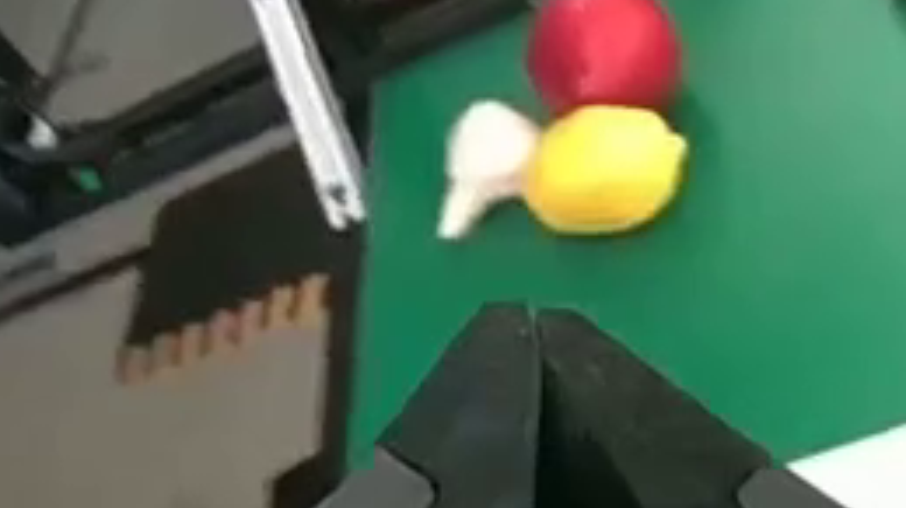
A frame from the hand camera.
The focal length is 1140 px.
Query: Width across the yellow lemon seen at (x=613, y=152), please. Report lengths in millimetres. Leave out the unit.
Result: 61
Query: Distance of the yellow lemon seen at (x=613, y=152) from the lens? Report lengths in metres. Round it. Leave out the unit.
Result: 0.46
